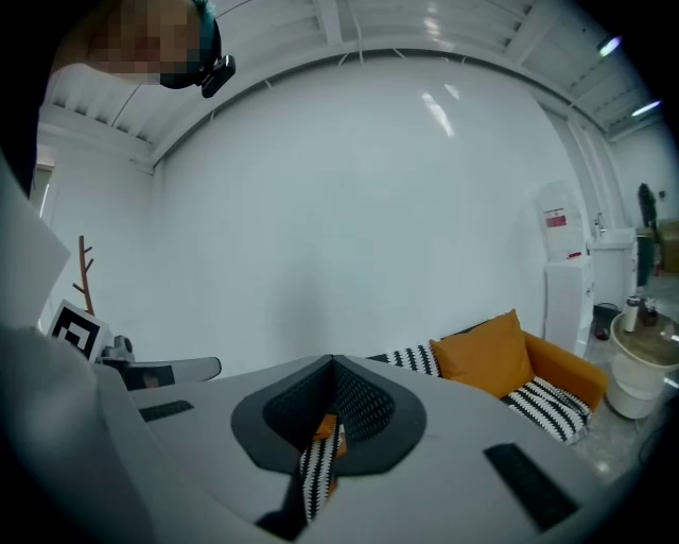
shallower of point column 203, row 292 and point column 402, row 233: point column 402, row 233
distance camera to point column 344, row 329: 0.745 meters
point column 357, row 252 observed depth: 0.711 meters
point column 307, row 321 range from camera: 0.762 meters
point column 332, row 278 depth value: 0.734 meters
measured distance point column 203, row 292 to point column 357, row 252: 0.955 meters
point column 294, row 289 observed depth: 0.760 meters
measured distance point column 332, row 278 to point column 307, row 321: 0.247 meters
